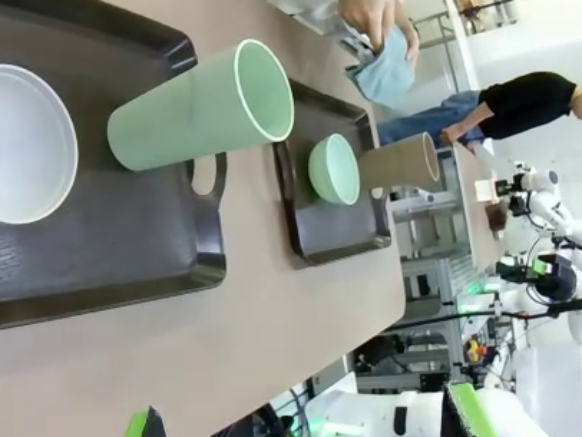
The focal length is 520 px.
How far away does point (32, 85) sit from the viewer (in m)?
0.38

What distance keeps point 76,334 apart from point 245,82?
287 millimetres

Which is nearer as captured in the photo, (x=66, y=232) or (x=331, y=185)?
(x=66, y=232)

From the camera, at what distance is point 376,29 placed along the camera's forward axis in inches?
31.32

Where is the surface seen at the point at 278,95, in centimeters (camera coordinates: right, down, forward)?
(-1.1, -11.8, 48.8)

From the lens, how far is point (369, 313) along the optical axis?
3.945ft

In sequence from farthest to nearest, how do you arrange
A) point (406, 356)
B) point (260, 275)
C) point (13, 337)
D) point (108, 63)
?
point (406, 356) > point (260, 275) > point (108, 63) > point (13, 337)

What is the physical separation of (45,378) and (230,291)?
1.136ft

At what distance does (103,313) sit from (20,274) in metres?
0.11

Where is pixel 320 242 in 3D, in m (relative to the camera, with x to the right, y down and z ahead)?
(0.054, 0.045, 0.949)

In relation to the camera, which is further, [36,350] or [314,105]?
[314,105]

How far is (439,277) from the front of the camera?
2480mm

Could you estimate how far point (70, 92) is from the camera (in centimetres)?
47.5

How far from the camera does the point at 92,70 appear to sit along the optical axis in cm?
50.6

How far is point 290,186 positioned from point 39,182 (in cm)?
51.1

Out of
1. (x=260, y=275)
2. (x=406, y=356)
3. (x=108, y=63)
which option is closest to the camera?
(x=108, y=63)

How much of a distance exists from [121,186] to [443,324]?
2.16 meters

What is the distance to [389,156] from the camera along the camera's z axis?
95.9 centimetres

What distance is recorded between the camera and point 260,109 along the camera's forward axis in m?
0.49

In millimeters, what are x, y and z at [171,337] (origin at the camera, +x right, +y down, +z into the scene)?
(-138, 138, 581)

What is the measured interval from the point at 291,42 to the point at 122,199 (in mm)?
670

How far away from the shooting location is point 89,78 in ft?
1.65

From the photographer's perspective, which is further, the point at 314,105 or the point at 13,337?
the point at 314,105
